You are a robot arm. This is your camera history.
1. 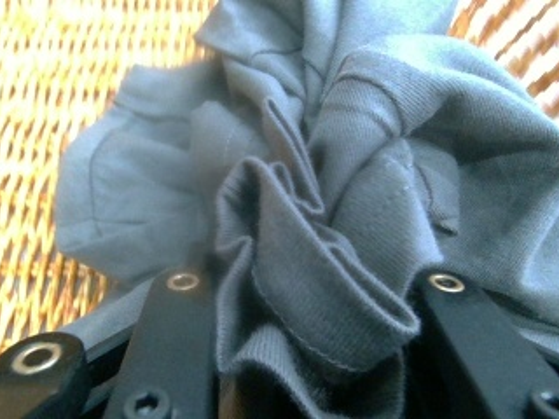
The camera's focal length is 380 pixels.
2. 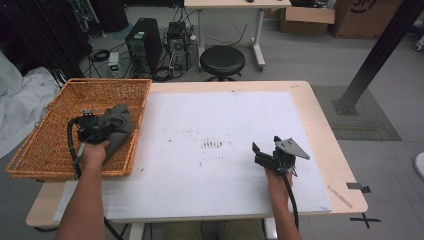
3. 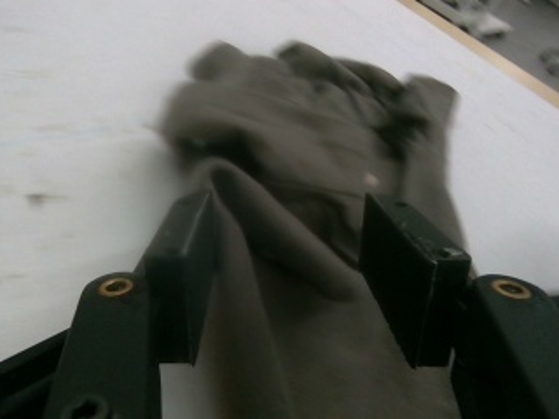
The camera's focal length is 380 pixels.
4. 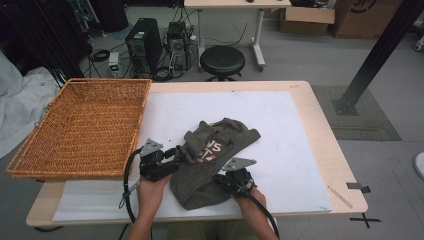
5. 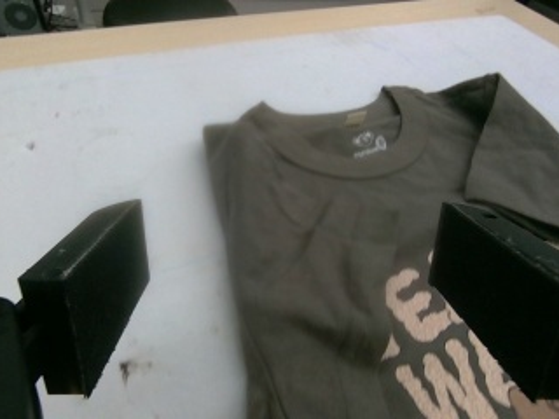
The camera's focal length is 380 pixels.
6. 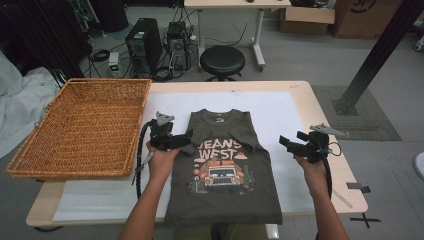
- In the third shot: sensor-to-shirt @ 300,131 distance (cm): 21.3
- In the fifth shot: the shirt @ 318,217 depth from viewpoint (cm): 22.3
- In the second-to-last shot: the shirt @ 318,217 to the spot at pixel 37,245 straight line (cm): 15.1
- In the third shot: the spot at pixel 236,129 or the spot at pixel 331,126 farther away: spot at pixel 331,126
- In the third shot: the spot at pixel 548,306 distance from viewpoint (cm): 6.6
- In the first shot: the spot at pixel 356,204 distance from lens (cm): 8.4
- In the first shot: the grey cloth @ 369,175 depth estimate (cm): 8.5
